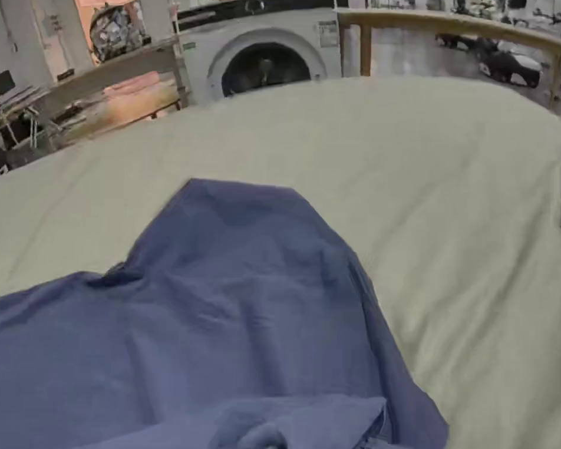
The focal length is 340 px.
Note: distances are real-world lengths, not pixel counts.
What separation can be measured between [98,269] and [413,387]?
32.8 cm

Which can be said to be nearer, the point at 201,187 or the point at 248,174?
the point at 201,187

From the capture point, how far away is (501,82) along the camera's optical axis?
3.156 meters

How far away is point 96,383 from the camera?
221 mm

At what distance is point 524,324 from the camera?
0.663 feet

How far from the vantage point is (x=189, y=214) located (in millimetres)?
312

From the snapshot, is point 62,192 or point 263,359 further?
point 62,192

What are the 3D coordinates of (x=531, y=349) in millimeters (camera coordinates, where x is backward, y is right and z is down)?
(-185, 182, 79)

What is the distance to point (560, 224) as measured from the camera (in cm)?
28.7

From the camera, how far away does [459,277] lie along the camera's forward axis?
0.249 meters

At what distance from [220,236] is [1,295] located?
1.046 ft

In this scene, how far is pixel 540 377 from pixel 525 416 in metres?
0.033

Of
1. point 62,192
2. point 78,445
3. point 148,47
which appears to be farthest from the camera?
point 148,47

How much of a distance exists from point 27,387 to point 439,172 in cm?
50.1

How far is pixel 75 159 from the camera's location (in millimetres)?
687

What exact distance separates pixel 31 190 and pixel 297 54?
3.386 ft

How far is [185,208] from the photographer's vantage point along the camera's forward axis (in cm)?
31.4

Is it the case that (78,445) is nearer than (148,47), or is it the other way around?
(78,445)

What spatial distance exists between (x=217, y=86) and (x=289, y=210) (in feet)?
3.741

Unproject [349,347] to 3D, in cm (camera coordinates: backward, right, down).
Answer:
(-21.1, 4.7, 8.1)

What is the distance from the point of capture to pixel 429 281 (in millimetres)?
250

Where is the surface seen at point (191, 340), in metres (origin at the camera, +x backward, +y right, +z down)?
(-0.239, -0.069, 0.086)

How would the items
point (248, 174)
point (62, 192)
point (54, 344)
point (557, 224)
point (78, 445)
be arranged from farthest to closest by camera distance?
point (62, 192)
point (248, 174)
point (557, 224)
point (54, 344)
point (78, 445)
